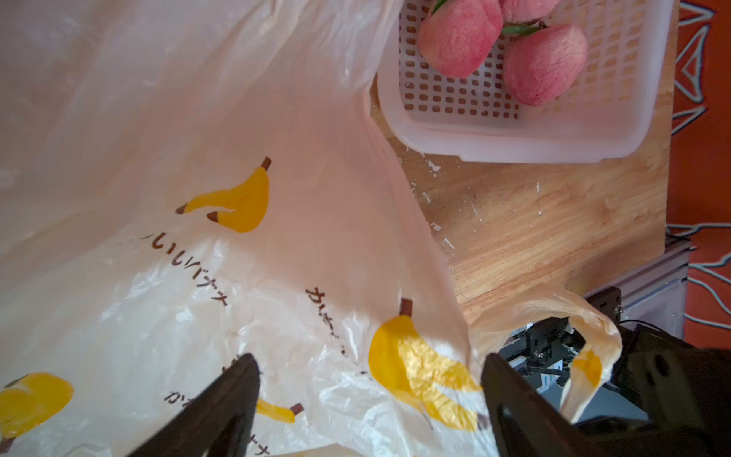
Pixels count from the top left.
Find the real distance, not the image one, between the spot at <455, 164> and the spot at <529, 377>. Answer: Roughly 332 millimetres
Tell me the distance between the camera and the spot at <455, 164>. Answer: Roughly 295 millimetres
Range to the spot at <516, 280>? Answer: Roughly 354 millimetres
In this photo, does the spot at <468, 179> lie less than 200 millimetres from the point the shot was taken from? True or false? Answer: False
Which is the closer of the two, the spot at <602, 202> or the spot at <452, 122>? Answer: The spot at <452, 122>
Report the depth value at the spot at <493, 210>. Answer: Roughly 323 millimetres
From where this photo was taken, how far away is the spot at <529, 377>? Answer: Roughly 390 millimetres
